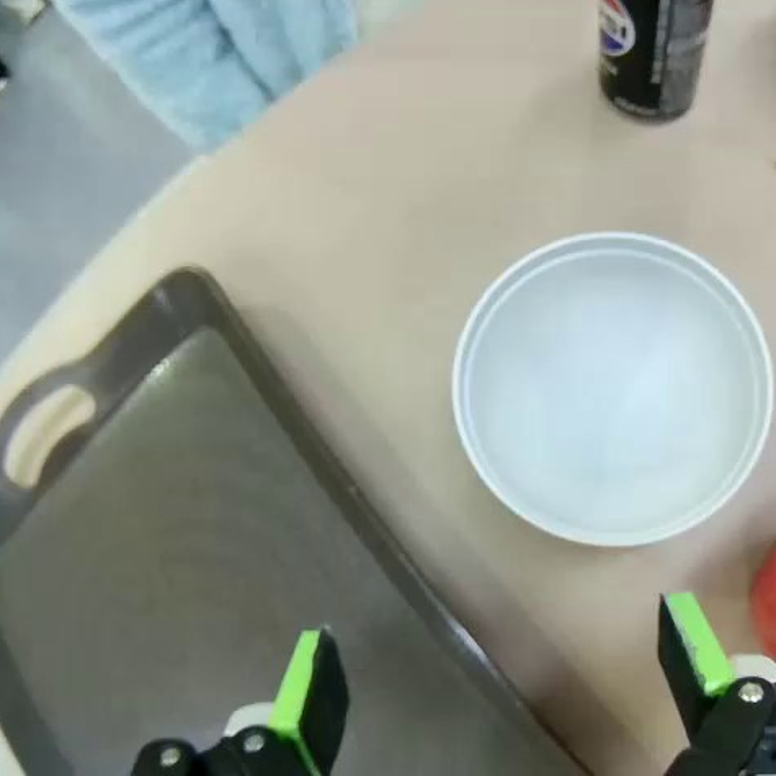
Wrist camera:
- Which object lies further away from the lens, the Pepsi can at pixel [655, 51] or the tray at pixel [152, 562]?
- The tray is the more distant one.
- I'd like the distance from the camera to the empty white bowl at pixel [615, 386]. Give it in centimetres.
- Depth: 24.3 centimetres.
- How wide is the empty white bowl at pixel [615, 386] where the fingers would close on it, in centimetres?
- Looks like 11.1 centimetres.
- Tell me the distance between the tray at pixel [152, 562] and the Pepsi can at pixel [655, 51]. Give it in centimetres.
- 33.7 centimetres or so.
